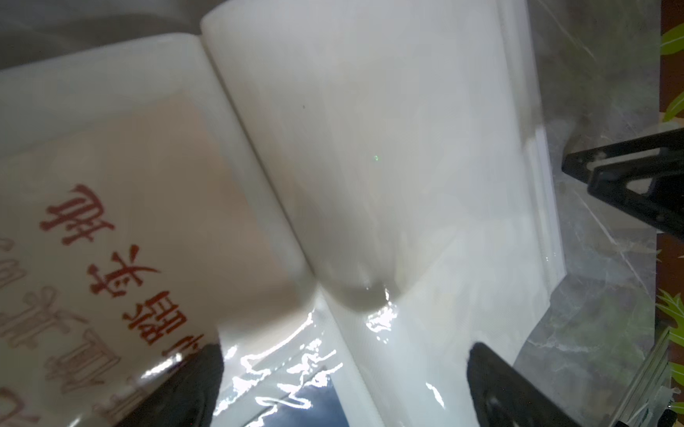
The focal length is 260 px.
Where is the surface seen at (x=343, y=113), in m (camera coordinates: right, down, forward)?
(0.001, -0.036, 0.100)

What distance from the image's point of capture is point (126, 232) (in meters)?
0.08

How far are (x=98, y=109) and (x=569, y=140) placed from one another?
0.31 metres

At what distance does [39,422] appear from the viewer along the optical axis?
0.08 metres

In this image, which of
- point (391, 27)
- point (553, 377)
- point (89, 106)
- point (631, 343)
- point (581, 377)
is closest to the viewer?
point (89, 106)

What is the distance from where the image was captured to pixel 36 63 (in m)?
0.07

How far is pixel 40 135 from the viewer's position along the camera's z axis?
74mm

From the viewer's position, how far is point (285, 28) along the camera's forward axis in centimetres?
9.2

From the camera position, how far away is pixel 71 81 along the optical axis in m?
0.08

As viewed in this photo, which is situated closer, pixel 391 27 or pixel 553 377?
pixel 391 27

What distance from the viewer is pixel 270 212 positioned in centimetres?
10.4

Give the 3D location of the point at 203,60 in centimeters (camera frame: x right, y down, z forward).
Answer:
(-4.7, -4.9, 8.9)

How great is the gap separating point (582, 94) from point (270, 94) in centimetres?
28.2

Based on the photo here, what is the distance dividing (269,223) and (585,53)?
11.95 inches

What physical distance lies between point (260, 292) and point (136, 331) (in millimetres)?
41

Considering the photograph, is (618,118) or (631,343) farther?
(631,343)

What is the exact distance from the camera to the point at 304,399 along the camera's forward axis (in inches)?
4.90

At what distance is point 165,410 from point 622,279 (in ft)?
1.53

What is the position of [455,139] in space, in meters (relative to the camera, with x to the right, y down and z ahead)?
(0.055, -0.034, 0.127)

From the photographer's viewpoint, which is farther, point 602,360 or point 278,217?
point 602,360

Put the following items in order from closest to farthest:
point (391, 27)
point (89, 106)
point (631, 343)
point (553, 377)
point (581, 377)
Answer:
point (89, 106) < point (391, 27) < point (553, 377) < point (581, 377) < point (631, 343)

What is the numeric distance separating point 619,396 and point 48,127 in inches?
23.26

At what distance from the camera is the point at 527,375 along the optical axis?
229mm
